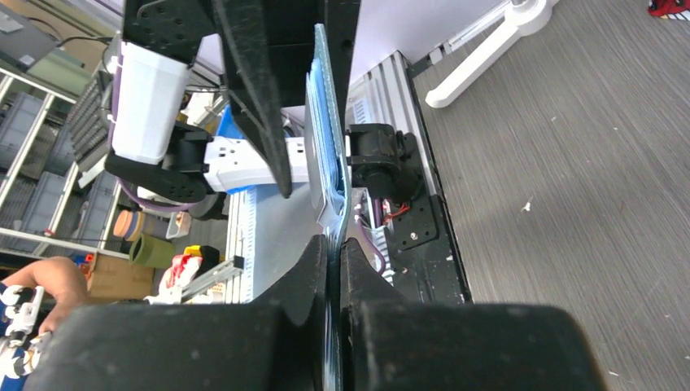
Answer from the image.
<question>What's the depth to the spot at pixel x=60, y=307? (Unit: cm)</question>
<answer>82.0 cm</answer>
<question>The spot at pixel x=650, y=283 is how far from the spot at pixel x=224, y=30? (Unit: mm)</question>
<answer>422 mm</answer>
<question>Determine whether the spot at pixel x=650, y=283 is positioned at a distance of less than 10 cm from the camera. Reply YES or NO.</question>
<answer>NO</answer>
